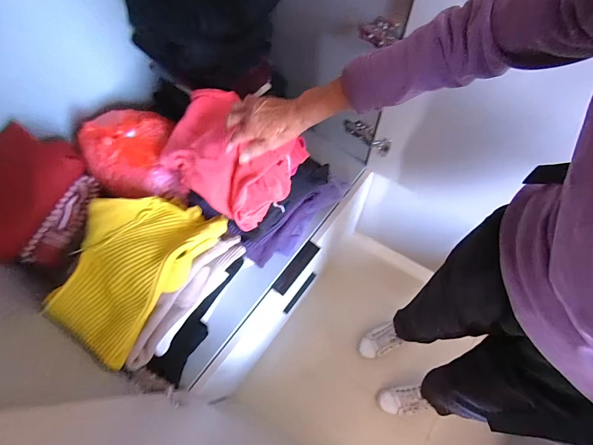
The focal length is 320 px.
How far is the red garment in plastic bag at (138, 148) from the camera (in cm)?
70.2
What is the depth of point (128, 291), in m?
0.505
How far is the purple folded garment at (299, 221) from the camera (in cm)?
73.3
